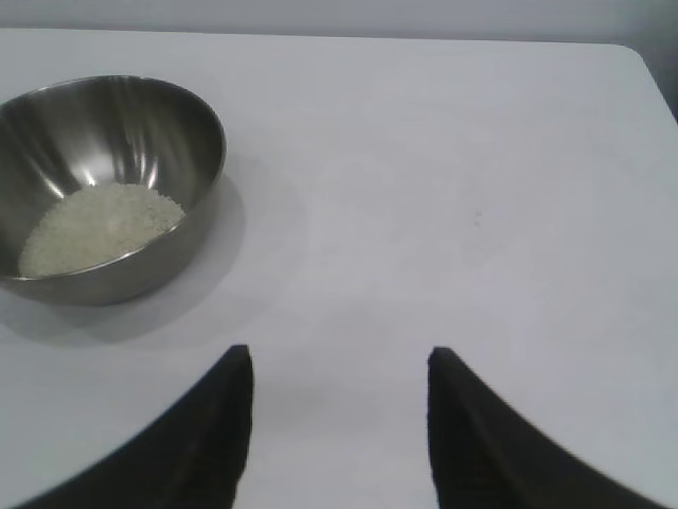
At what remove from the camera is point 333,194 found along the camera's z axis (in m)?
0.464

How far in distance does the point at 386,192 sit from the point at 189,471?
400 mm

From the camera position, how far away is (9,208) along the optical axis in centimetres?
40.5

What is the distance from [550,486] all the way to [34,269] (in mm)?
407

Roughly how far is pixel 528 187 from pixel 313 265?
0.196 meters

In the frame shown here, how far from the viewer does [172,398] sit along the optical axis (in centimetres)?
34.6

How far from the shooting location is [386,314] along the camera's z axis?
38.1 cm

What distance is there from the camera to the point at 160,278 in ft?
1.220

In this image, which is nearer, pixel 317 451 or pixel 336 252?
pixel 317 451

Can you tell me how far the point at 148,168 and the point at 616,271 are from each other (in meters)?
0.376

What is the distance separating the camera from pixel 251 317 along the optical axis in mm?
384

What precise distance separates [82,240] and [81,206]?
36mm

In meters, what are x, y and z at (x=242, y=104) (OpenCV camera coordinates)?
(-0.103, -0.141, 0.556)

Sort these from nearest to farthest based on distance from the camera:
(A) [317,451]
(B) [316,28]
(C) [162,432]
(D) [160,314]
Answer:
(C) [162,432], (A) [317,451], (D) [160,314], (B) [316,28]

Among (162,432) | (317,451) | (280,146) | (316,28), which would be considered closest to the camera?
(162,432)

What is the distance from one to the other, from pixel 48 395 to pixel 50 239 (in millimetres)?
124

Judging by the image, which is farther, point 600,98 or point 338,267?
point 600,98

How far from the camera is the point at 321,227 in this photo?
438 mm

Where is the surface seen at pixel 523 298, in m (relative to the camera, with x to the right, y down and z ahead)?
(0.129, 0.040, 0.387)

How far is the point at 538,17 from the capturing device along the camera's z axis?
628 millimetres

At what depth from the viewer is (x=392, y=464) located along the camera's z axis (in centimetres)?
31.4

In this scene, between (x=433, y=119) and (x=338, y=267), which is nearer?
(x=338, y=267)

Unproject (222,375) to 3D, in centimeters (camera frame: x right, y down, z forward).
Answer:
(-2.2, 2.5, 10.3)
